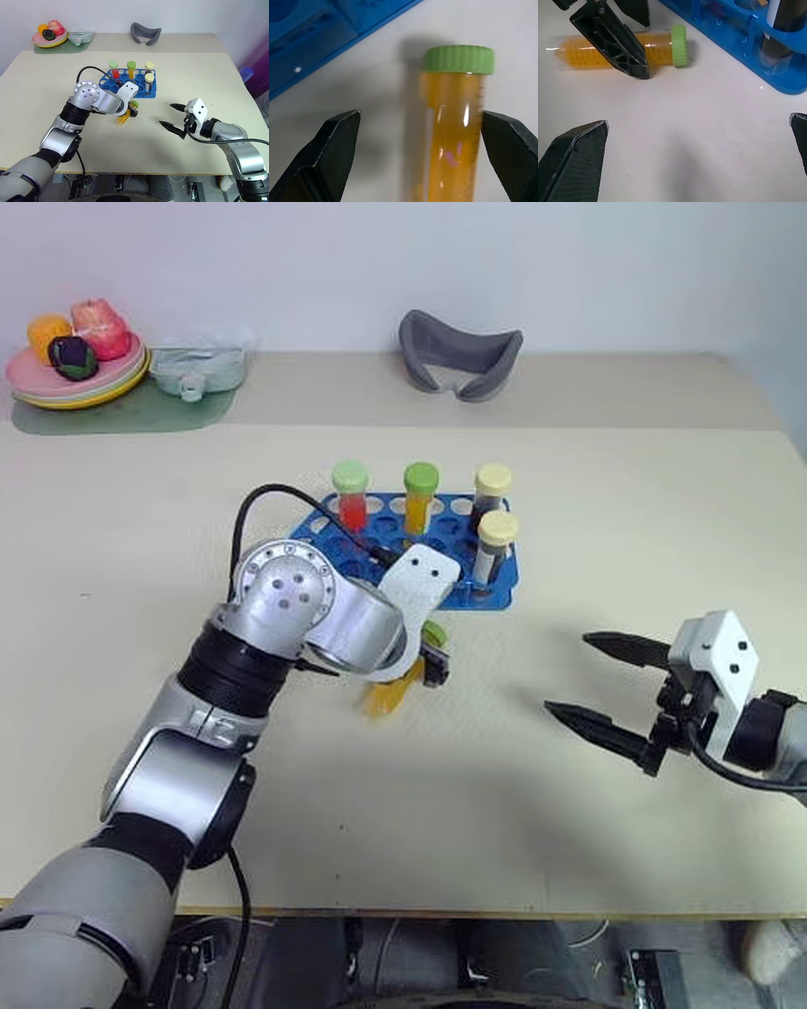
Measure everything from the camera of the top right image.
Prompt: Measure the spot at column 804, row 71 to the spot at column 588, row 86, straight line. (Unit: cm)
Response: 17.7 centimetres

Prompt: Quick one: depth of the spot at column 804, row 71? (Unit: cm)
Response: 21.4 centimetres

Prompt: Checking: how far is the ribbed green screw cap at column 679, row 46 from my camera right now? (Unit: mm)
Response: 208 millimetres

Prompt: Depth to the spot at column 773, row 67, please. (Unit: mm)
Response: 212 millimetres

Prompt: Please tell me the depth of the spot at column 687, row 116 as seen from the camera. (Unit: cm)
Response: 19.4 centimetres

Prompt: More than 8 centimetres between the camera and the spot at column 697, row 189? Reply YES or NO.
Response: YES

